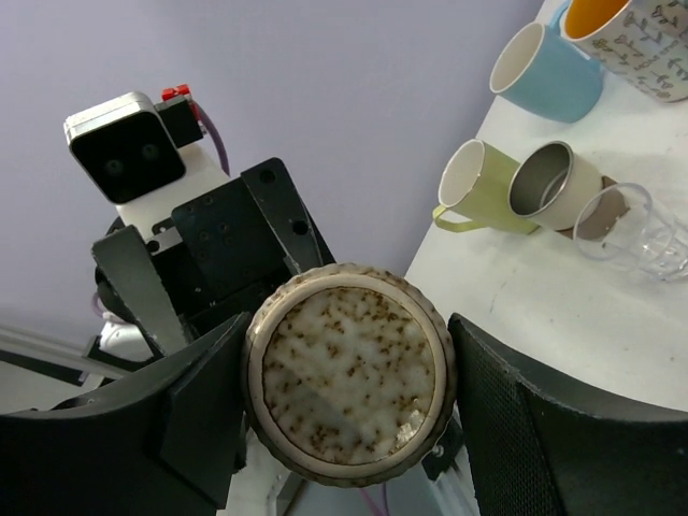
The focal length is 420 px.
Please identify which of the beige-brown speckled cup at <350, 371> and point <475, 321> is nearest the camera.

The beige-brown speckled cup at <350, 371> is nearer.

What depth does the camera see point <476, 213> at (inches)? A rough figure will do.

The camera is 18 inches from point <476, 213>.

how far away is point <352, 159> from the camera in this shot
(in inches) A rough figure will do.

29 inches from the camera.

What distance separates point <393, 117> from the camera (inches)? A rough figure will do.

Its depth is about 28 inches.

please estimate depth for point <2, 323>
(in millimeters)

It's roughly 699 millimeters from the lens.

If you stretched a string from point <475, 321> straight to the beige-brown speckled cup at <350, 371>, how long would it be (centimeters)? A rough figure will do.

They're about 45 centimeters apart.

